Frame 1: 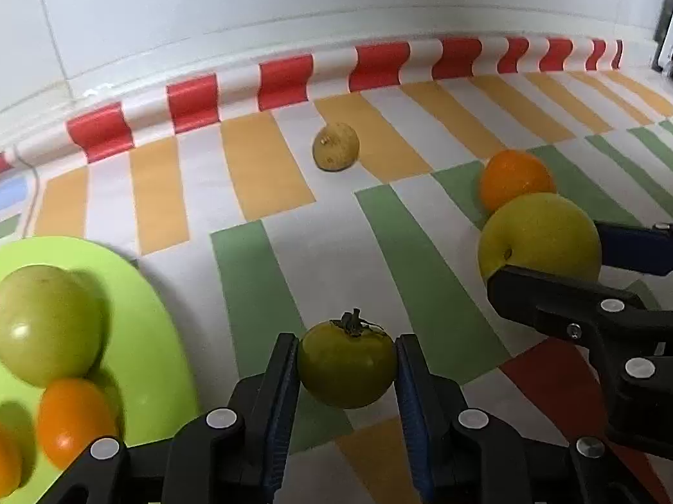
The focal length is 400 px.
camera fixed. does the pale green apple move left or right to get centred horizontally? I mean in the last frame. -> Left.
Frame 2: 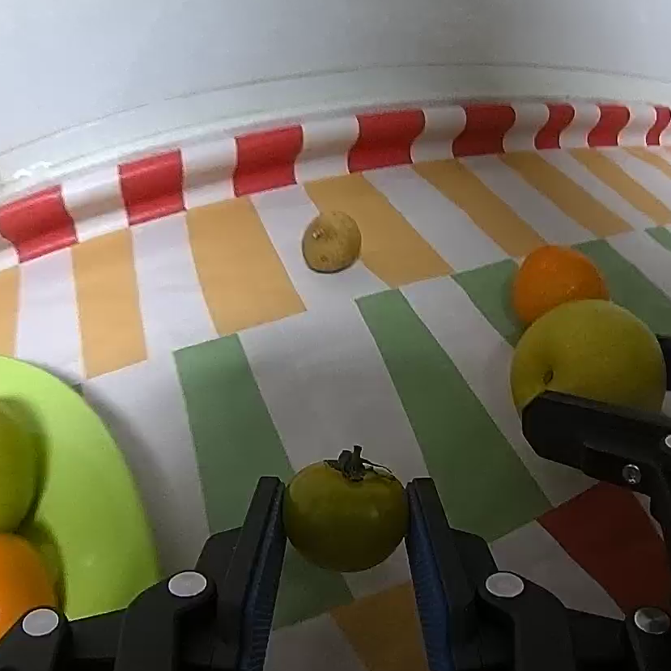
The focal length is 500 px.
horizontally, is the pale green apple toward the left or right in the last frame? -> Right.
